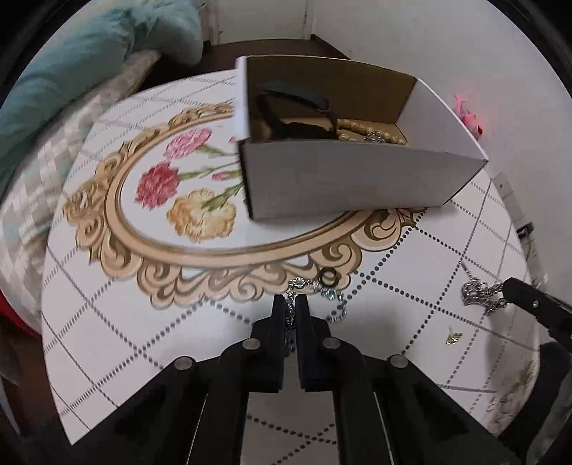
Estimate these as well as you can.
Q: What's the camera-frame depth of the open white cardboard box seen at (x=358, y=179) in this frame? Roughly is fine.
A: approximately 12 centimetres
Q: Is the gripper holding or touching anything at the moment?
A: It seems to have a thin silvery chain at its fingertips, though it is hard to tell whether it is gripped.
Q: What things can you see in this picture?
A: There is an open box with items inside, a table covering with a floral design, some thin silvery chains, a small dark ring-shaped item, a teal cushion-like fabric and dark gripper parts.
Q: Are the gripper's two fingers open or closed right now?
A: Closed, or very nearly so
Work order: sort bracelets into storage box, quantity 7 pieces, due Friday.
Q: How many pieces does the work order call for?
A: 7 pieces
